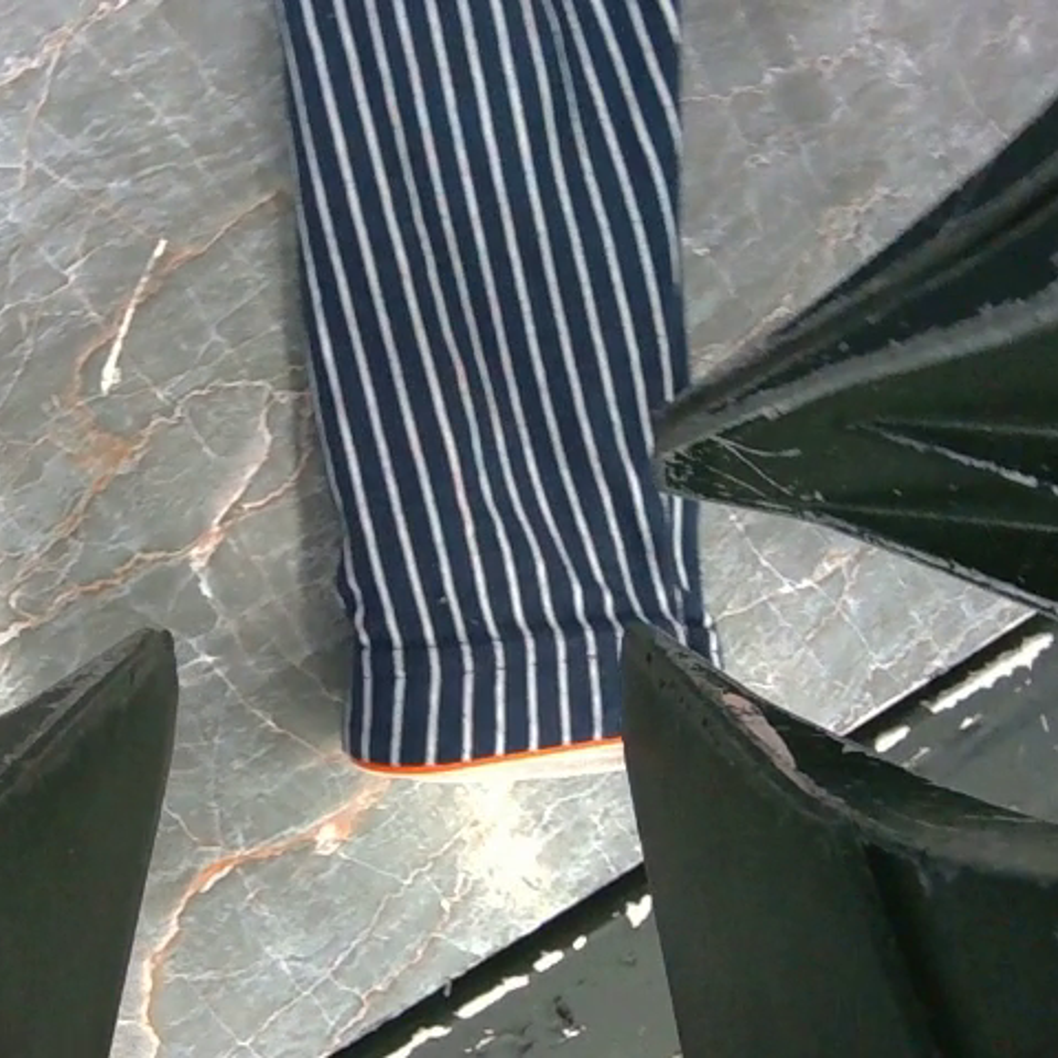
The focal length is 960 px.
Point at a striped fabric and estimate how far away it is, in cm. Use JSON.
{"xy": [479, 109], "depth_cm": 21.0}
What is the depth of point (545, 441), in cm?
20.9
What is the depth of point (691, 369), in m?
0.23
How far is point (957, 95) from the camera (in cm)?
25.7
